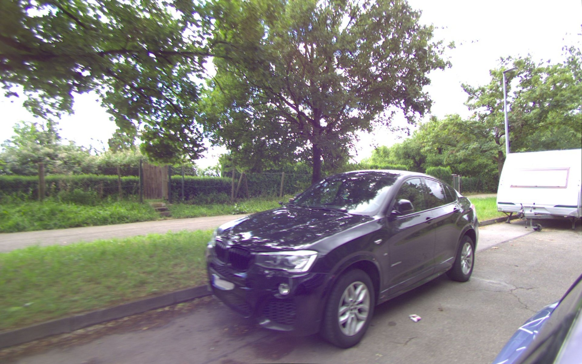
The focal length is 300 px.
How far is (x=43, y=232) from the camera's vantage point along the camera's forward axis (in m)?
9.03

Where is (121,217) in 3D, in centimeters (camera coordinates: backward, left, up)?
(-1102, 605, -138)

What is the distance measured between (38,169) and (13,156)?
2412 mm

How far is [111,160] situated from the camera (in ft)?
44.0

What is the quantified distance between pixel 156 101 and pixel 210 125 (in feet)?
4.49

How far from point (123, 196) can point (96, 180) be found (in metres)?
1.14

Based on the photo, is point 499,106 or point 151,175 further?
point 499,106

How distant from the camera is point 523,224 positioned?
31.6 feet

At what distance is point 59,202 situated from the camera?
10591 millimetres

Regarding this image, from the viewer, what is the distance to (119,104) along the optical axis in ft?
22.0

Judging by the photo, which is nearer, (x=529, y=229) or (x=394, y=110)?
(x=394, y=110)

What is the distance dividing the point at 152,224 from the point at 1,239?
370cm

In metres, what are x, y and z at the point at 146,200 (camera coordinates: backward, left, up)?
(-12.59, 5.88, -0.88)

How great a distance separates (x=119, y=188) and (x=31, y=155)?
3.89 m

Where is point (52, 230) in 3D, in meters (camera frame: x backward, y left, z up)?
(-9.26, 7.22, -1.53)

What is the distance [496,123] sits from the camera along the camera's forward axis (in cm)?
1697

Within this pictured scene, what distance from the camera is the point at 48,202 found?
33.5 feet

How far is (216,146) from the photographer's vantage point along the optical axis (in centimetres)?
803

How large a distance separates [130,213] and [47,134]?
21.7 ft

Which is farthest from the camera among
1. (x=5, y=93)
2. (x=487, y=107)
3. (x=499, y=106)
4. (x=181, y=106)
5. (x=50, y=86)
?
(x=487, y=107)

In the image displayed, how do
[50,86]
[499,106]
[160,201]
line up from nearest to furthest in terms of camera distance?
[50,86] < [160,201] < [499,106]

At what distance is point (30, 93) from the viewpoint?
25.0ft
